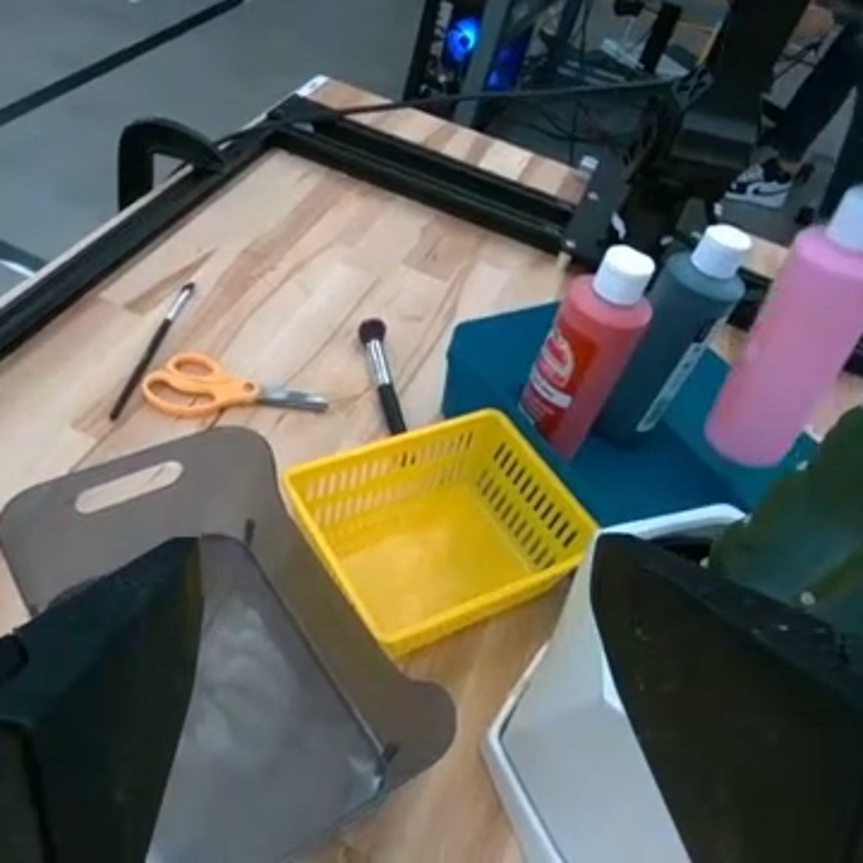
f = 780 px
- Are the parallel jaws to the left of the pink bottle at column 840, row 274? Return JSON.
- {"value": true}
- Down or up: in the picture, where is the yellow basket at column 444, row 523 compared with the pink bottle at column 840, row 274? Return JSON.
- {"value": "down"}
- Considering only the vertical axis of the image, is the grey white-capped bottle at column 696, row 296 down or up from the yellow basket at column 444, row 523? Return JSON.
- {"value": "up"}
